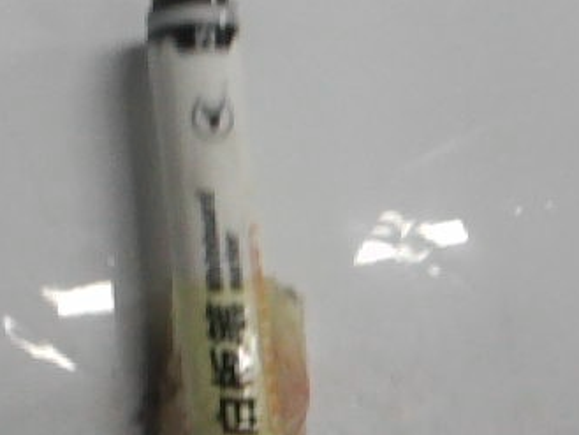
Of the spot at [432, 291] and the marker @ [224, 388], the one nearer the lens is the marker @ [224, 388].
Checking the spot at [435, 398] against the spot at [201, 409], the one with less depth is the spot at [201, 409].
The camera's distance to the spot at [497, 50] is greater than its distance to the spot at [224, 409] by 5.0 cm.
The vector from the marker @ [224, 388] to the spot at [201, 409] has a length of 0.5 cm.
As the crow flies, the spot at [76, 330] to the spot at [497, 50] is 10.4 cm.
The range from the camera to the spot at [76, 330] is 15.1 cm.
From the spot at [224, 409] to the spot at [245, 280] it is 2.0 cm.
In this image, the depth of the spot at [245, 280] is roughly 13.8 cm.
